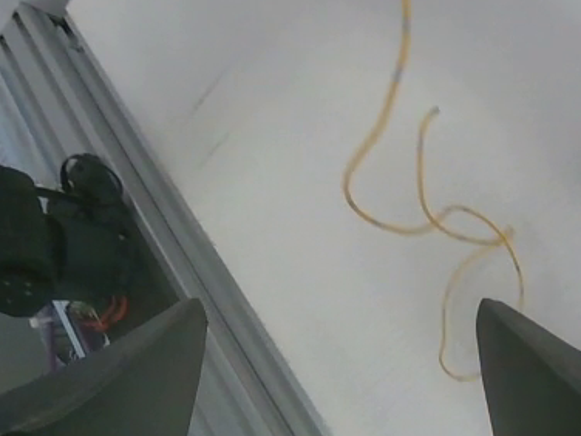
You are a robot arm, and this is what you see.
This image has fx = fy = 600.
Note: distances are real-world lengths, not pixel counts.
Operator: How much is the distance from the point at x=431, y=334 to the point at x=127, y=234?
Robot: ~0.252 m
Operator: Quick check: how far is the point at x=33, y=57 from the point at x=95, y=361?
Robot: About 0.567 m apart.
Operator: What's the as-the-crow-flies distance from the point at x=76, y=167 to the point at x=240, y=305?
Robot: 0.200 m
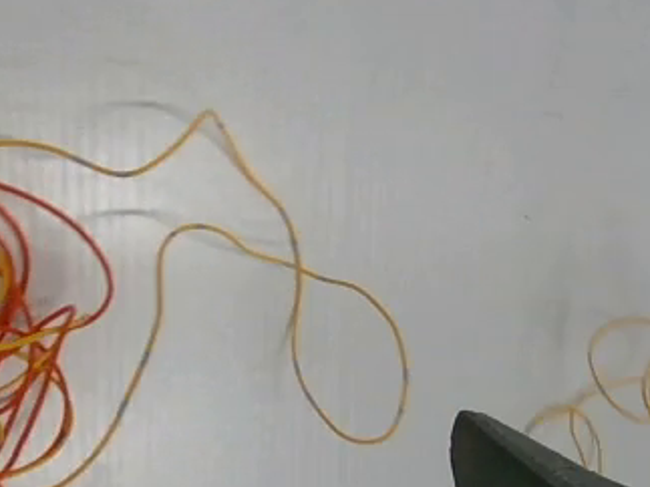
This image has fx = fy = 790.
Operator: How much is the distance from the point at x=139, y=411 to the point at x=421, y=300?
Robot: ~0.123 m
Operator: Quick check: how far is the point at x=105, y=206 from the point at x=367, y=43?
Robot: About 0.111 m apart.
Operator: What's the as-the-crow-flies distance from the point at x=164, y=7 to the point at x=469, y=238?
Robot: 0.154 m
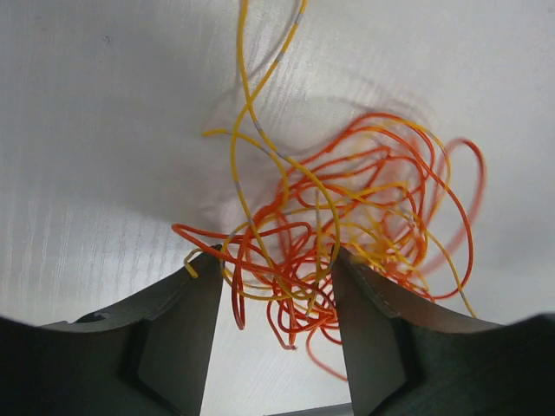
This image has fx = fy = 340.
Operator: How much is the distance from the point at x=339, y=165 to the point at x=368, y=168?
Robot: ~0.017 m
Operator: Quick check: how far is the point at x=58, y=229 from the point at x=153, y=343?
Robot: About 0.084 m apart.
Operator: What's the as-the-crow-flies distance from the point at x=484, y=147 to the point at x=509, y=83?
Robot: 0.033 m
